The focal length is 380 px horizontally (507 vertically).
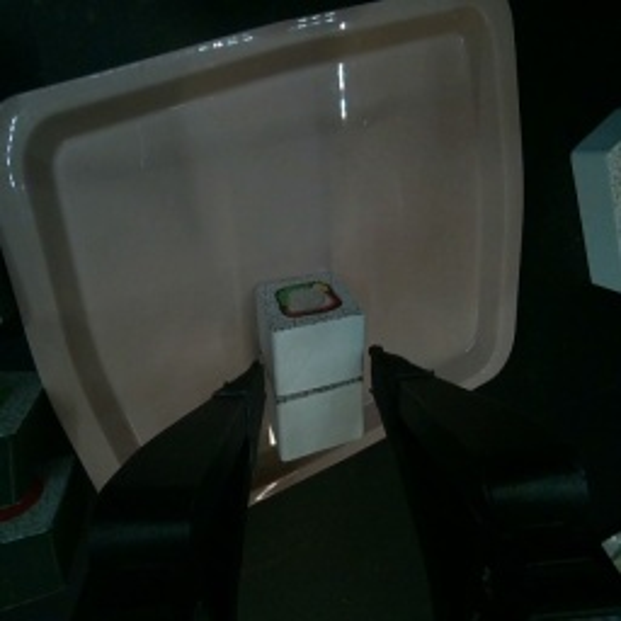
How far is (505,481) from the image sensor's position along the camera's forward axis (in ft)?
0.24

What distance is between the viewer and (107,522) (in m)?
0.07

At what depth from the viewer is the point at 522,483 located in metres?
0.07

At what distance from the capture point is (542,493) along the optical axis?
7.2cm

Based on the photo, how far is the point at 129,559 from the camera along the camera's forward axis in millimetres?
69

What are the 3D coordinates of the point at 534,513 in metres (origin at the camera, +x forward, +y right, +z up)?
(0.072, 0.043, -0.029)

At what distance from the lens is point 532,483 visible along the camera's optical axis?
72 millimetres

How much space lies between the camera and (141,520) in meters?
0.07

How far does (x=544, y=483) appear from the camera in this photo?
7.2 cm

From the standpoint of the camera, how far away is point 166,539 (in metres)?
0.07
